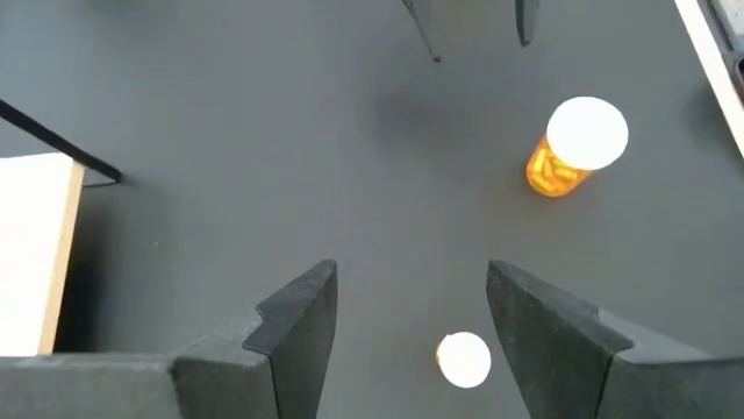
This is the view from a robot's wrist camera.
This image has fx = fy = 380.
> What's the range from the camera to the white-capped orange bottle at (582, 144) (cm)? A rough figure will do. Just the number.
23
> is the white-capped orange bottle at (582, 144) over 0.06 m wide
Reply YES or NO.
NO.
